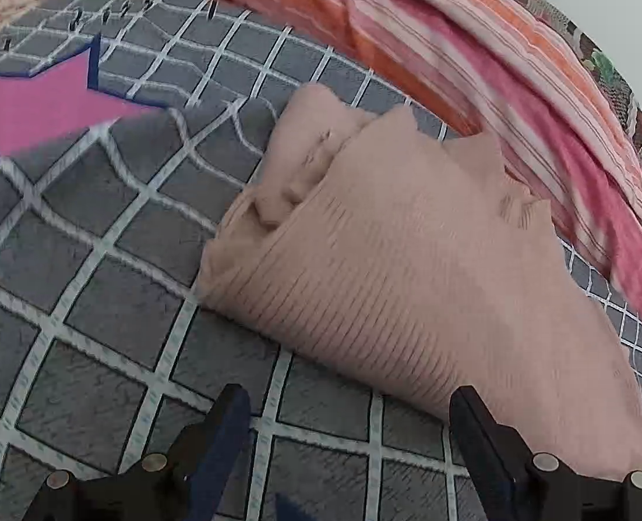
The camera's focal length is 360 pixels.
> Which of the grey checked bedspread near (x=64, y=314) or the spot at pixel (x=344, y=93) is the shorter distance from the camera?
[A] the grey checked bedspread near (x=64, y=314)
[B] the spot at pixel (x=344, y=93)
A
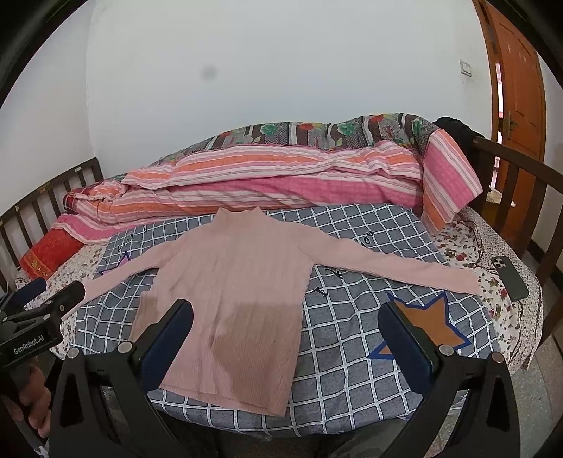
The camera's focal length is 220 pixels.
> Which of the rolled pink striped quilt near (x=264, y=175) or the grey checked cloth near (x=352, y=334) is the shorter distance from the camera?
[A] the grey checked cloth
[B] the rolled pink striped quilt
A
